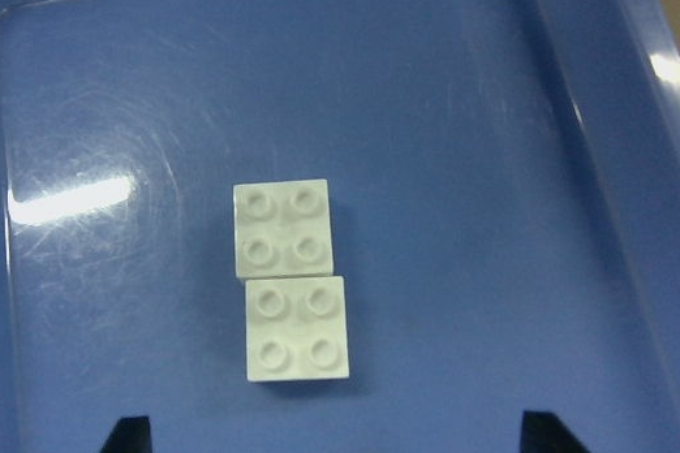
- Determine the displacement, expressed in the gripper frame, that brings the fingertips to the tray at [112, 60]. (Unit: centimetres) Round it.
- Left: 8 centimeters, up: 11 centimeters, forward: 9 centimeters
